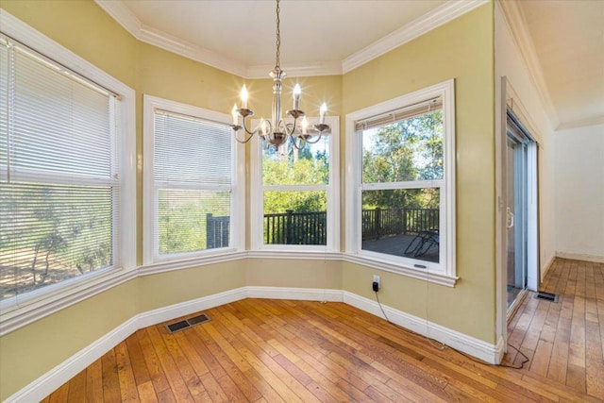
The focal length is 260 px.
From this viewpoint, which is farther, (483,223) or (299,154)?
(299,154)

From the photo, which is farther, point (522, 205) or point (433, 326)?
point (522, 205)

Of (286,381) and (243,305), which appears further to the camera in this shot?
(243,305)

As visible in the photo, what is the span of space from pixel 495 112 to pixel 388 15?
1187 mm

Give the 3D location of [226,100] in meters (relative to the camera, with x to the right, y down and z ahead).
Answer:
(-0.84, -1.13, 2.87)

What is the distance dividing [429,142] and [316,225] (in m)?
1.46

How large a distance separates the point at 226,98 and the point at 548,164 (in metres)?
5.39

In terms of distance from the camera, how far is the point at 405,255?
2.49 m

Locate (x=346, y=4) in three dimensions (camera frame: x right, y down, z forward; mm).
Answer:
(356, -1564, 2033)

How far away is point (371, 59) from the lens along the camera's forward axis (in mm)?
2662

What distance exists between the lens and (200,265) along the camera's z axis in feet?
8.90

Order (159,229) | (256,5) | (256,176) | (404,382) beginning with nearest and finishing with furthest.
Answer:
1. (404,382)
2. (256,5)
3. (159,229)
4. (256,176)

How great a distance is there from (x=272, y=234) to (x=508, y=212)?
2482mm

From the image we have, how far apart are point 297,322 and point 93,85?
8.58ft

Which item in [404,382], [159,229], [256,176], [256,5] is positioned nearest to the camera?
[404,382]

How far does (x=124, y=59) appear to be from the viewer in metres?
2.19

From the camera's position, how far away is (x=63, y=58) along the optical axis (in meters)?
1.69

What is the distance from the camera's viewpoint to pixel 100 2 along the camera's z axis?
1.94m

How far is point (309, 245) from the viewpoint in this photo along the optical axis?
304 centimetres

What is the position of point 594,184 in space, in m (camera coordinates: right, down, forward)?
(5.54, -0.32, 4.86)

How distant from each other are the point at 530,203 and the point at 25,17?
5.17m

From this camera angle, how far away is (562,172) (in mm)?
5156

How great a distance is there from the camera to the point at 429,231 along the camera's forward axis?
229 cm
